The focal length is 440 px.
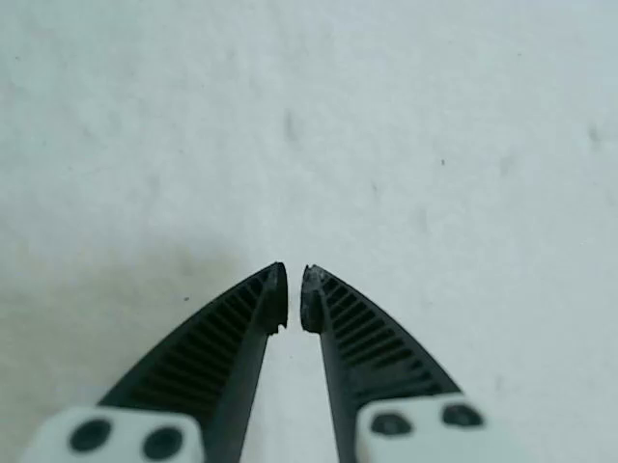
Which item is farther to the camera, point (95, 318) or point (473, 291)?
point (473, 291)

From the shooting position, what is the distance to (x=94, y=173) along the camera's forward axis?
0.453 feet

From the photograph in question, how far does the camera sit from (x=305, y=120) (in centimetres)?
16.4

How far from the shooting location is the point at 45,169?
13.4 centimetres

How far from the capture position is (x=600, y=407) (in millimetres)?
191

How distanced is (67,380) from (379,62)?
0.517ft

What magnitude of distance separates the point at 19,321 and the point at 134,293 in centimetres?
3.1

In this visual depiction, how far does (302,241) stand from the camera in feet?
0.52

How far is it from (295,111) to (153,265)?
75 mm

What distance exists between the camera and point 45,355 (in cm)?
12.7

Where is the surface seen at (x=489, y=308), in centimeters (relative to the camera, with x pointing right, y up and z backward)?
(7.6, -3.4, -18.0)

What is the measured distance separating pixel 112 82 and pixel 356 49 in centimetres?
9.3

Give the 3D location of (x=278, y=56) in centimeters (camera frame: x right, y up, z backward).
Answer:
(-0.9, 6.3, -16.4)

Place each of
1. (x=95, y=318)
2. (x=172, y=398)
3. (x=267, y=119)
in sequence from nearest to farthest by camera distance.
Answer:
(x=172, y=398) → (x=95, y=318) → (x=267, y=119)

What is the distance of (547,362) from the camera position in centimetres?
18.5

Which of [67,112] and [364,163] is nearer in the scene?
[67,112]

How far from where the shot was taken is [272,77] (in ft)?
0.53

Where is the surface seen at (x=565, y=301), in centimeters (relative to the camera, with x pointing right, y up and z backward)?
(11.5, -3.4, -19.3)

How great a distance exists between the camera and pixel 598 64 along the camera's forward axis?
0.22 metres

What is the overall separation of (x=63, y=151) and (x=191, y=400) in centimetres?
9.4

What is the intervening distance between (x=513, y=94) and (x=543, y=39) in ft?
0.13

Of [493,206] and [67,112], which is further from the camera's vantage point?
[493,206]

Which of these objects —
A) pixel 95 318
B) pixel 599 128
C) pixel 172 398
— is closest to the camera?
pixel 172 398
